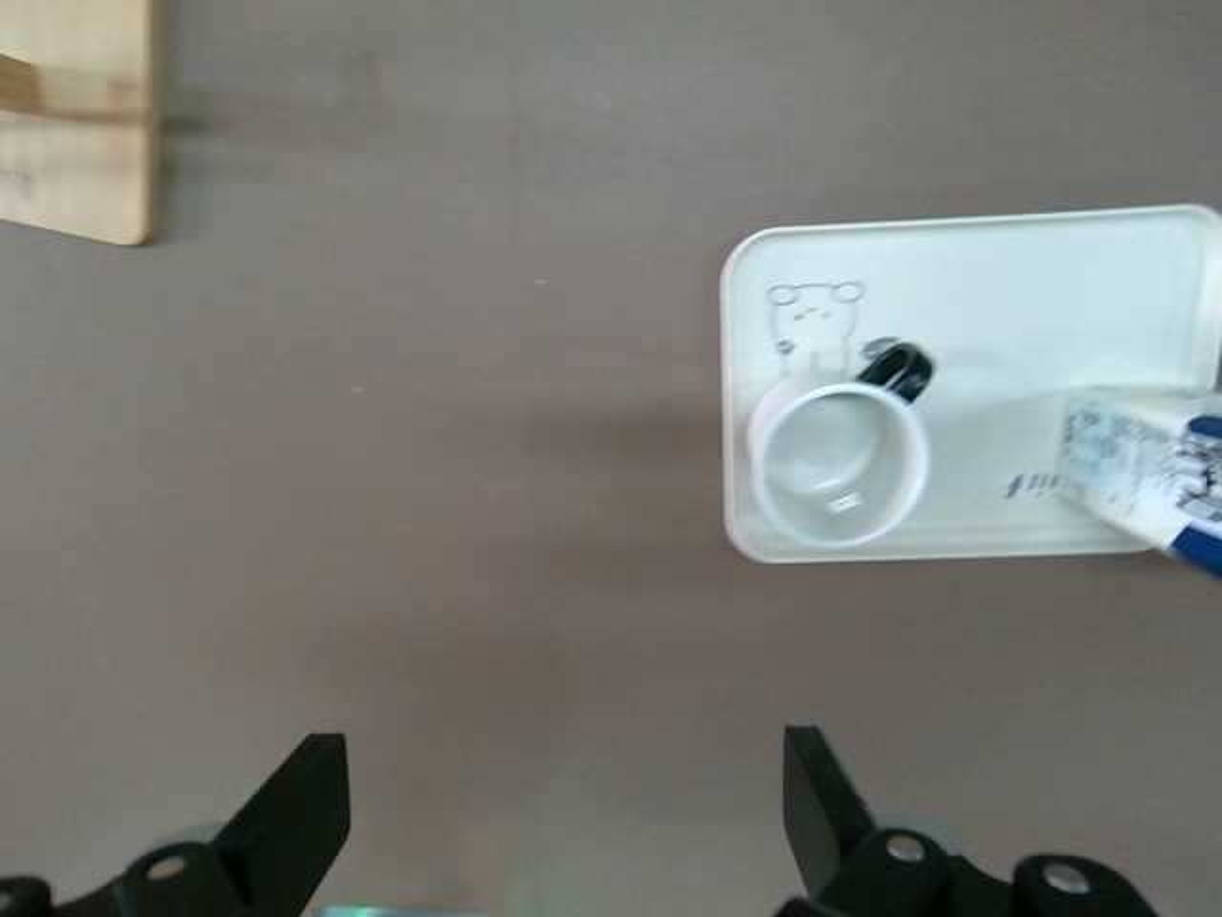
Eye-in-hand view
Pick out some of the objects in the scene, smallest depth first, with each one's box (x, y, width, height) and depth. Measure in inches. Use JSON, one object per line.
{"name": "white blue carton", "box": [1056, 388, 166, 189], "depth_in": 16.1}
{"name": "light wooden object", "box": [0, 0, 160, 245], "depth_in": 17.8}
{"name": "white tray", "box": [722, 204, 500, 358], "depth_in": 18.2}
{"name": "white mug", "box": [747, 344, 187, 204], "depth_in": 19.5}

